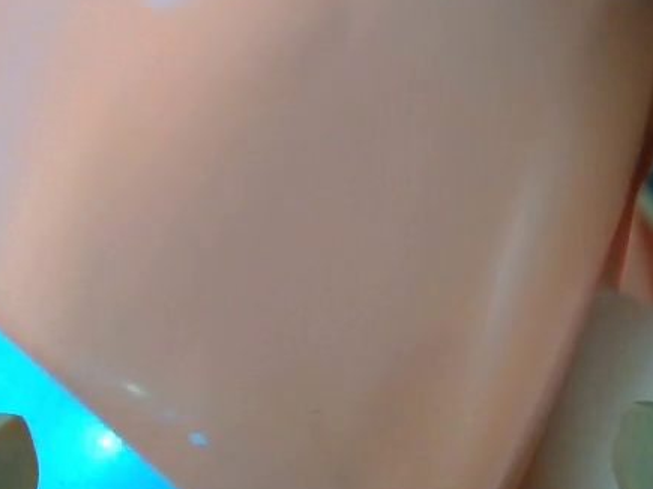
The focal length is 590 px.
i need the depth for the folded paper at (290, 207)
0.123 m
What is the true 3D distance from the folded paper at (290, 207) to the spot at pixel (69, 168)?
0.066 m
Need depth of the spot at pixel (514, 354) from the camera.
0.110 m
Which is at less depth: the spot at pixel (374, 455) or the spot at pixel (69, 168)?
the spot at pixel (374, 455)
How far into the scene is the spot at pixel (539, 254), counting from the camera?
0.109 m
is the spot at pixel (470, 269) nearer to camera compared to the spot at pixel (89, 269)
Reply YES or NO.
YES
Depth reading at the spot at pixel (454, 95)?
0.114 m
